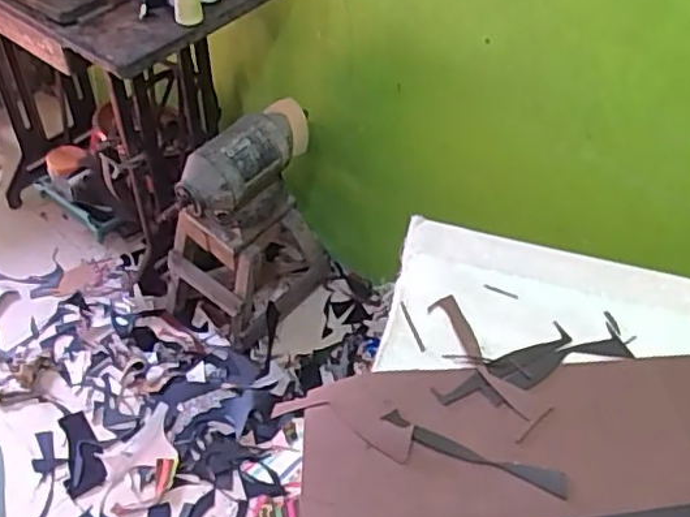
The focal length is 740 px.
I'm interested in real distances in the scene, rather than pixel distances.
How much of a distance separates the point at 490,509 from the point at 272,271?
4.234 ft

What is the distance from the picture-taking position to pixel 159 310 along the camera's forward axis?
1.73m

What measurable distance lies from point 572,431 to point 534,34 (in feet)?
2.23

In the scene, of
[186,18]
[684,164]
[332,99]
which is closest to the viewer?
[684,164]

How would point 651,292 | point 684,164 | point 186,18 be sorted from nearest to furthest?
point 651,292
point 684,164
point 186,18

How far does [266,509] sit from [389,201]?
26.14 inches

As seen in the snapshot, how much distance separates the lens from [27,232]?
195.1 centimetres

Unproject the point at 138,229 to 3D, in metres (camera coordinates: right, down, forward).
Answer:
(-0.521, -0.072, 1.821)

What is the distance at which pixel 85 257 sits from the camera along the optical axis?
6.108 feet

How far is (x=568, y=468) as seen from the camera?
67.6 cm

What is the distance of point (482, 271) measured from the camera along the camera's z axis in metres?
0.83

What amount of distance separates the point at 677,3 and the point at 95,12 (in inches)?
34.71

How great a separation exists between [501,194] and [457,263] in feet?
1.73

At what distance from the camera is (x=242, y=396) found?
1.57 meters

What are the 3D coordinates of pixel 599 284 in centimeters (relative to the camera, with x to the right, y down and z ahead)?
(27.4, 2.8, 82.2)

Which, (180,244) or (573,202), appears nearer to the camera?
(573,202)

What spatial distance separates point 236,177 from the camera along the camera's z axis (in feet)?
4.31

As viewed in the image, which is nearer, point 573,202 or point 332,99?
point 573,202

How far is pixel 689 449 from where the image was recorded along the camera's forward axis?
691 mm

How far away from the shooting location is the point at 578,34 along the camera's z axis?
1.10 metres

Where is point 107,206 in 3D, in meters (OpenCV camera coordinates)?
(-0.597, -0.131, 1.803)

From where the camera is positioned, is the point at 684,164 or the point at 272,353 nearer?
the point at 684,164

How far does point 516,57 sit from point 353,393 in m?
0.70
